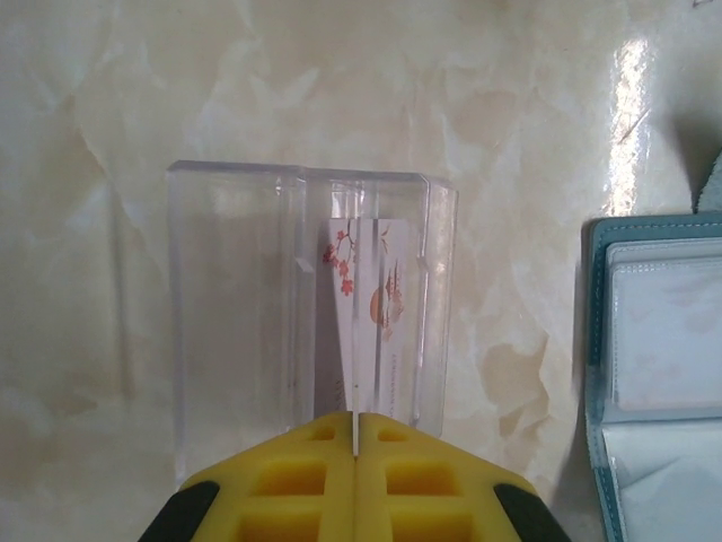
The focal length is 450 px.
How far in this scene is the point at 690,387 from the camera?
0.545ft

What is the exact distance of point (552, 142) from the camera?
0.544 ft

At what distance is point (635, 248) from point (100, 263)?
0.675 ft

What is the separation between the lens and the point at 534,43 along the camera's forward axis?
0.161 metres

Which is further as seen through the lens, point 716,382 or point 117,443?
point 117,443

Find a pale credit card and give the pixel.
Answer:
(363, 299)

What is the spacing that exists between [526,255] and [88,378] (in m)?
0.185

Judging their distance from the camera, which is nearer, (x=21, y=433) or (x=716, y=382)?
(x=716, y=382)

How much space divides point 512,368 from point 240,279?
11.5cm

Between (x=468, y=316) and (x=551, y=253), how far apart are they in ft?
0.131

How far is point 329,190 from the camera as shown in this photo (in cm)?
17.0

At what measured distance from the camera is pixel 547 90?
0.535 ft

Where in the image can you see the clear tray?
(237, 316)

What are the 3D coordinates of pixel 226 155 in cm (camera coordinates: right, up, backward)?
(-4.9, 4.6, -16.9)

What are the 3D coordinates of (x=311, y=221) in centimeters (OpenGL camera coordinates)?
(-1.6, 2.0, -17.2)

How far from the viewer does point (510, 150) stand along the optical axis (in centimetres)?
16.7

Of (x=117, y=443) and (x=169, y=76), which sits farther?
(x=117, y=443)

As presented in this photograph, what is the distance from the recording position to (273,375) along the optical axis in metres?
0.181

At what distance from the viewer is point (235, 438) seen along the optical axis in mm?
186
